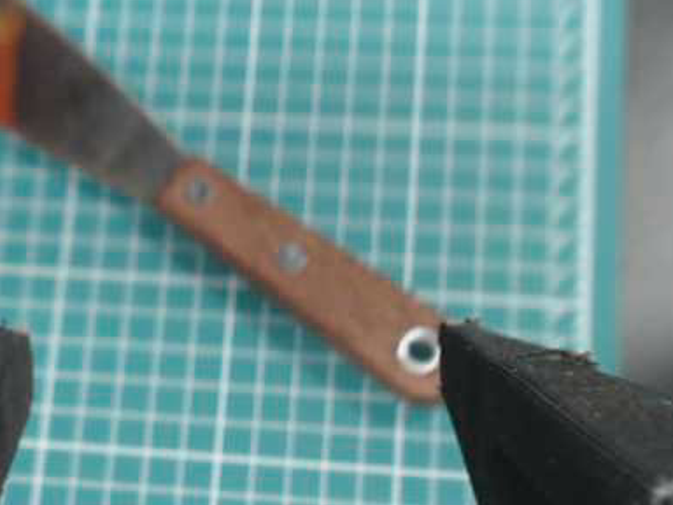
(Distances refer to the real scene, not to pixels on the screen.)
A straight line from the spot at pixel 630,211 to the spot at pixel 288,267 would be 4.0 inches long.
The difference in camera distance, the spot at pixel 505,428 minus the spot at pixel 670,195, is -7.7 inches.
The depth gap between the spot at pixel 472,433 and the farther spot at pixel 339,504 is 6.0 inches.
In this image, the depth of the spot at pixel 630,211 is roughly 13.0 inches.
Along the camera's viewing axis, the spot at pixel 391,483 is 12.0 inches out.
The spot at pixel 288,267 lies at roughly 12.1 inches from the camera.
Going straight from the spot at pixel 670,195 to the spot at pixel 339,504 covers 5.2 inches.
